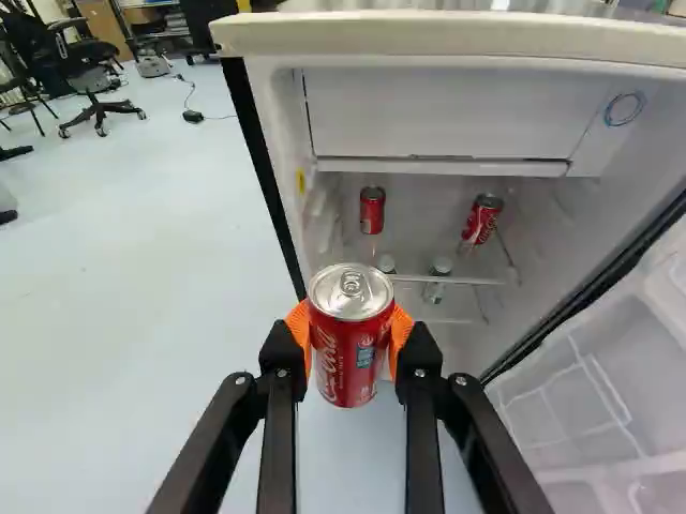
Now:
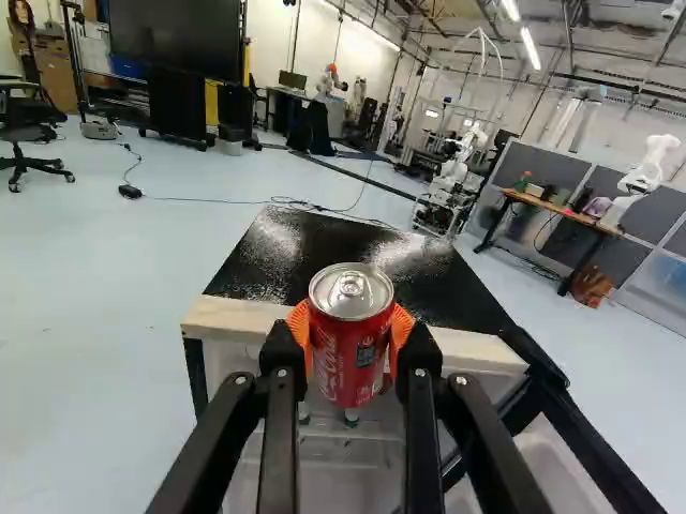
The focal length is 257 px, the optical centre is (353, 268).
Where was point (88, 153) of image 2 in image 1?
[150, 91]
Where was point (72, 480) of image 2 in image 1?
[201, 340]
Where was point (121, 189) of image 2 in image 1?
[185, 115]
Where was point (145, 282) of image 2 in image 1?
[224, 191]
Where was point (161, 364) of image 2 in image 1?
[253, 255]
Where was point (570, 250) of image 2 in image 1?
out of view
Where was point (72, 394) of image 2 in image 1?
[189, 281]
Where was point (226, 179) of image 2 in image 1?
hidden
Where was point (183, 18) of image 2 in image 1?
out of view
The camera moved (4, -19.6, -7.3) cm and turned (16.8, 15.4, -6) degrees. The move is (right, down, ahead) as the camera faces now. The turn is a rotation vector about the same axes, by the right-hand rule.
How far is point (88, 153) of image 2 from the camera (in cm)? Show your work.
Match in image 1: (150, 91)
Lens distortion: too large to triangulate
Depth ≈ 262.9 cm
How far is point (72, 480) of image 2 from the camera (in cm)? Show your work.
Match in image 1: (201, 340)
Lens distortion: too large to triangulate
Depth ≈ 66.7 cm
